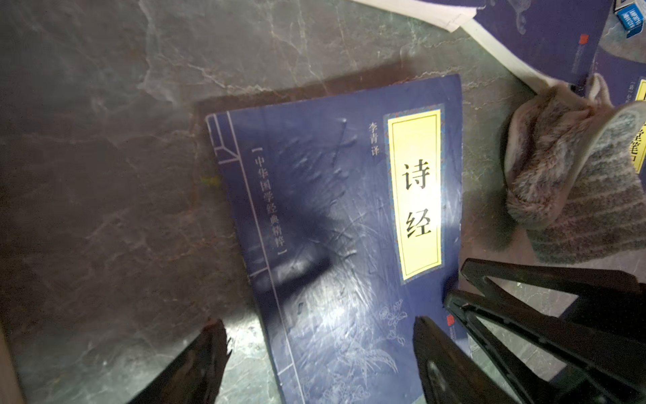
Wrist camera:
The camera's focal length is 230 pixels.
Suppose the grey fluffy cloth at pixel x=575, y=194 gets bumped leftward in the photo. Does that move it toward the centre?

Yes

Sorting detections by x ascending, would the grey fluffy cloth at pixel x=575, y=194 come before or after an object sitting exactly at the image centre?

After

